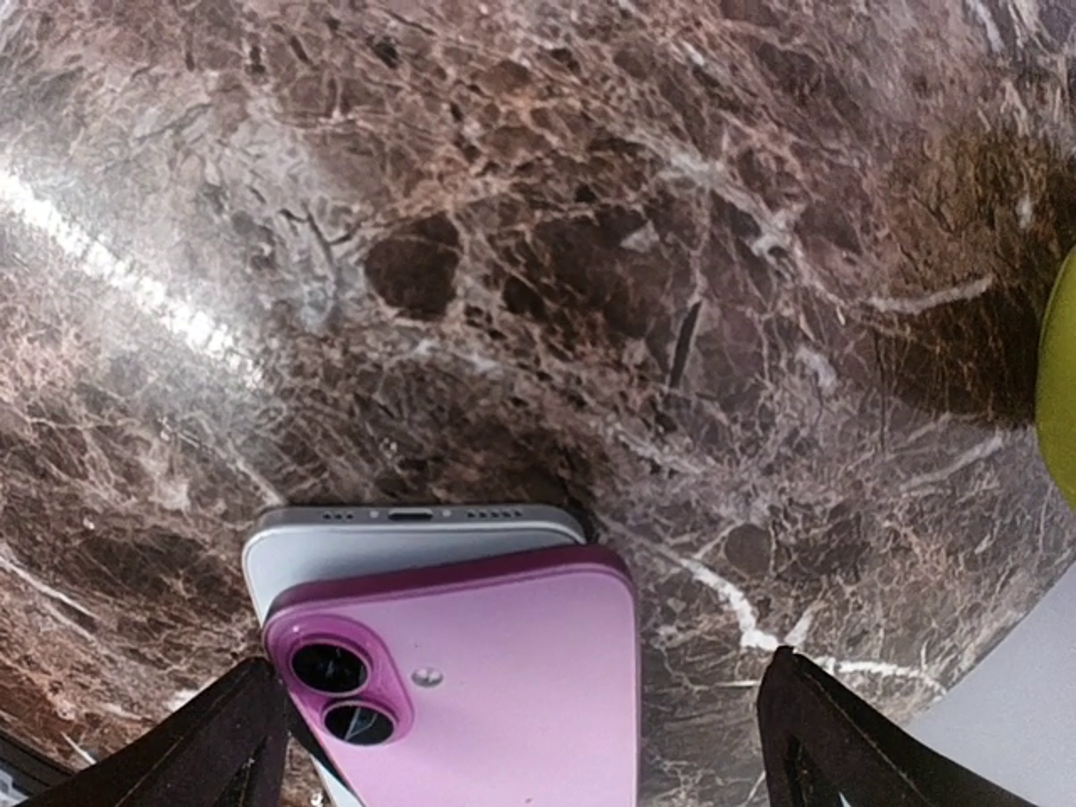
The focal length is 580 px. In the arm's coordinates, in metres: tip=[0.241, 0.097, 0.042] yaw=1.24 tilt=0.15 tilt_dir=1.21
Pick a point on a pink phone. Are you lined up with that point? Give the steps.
Pink phone: at (490, 675)
Where the gripper would land: (518, 663)
Error right in the picture ≈ -0.007 m
Error up in the picture ≈ -0.002 m
Picture right, in the arm's axes = (cos(yaw), sin(yaw)) = (cos(1.24), sin(1.24)) = (0.325, 0.946)
Picture up, in the arm's axes = (-sin(yaw), cos(yaw)) = (-0.946, 0.325)
Move = error right × picture right + error up × picture up = -0.007 × (0.325, 0.946) + (-0.002) × (-0.946, 0.325) = (0.000, -0.007) m
Target = tip + move = (0.241, 0.097) + (0.000, -0.007) = (0.241, 0.090) m
Length of the move = √(0.000² + (-0.007)²) = 0.007 m
Lined up (within 0.02 m)? 0.007 < 0.02, so yes
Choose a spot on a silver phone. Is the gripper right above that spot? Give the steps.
Silver phone: at (406, 530)
Where the gripper would land: (518, 663)
Error right in the picture ≈ -0.019 m
Error up in the picture ≈ 0.022 m
Picture right, in the arm's axes = (cos(yaw), sin(yaw)) = (cos(1.24), sin(1.24)) = (0.325, 0.946)
Picture up, in the arm's axes = (-sin(yaw), cos(yaw)) = (-0.946, 0.325)
Move = error right × picture right + error up × picture up = -0.019 × (0.325, 0.946) + 0.022 × (-0.946, 0.325) = (-0.027, -0.011) m
Target = tip + move = (0.241, 0.097) + (-0.027, -0.011) = (0.214, 0.086) m
Length of the move = √((-0.027)² + (-0.011)²) = 0.029 m
Lined up (within 0.02 m)? 0.029 ≥ 0.02, so no
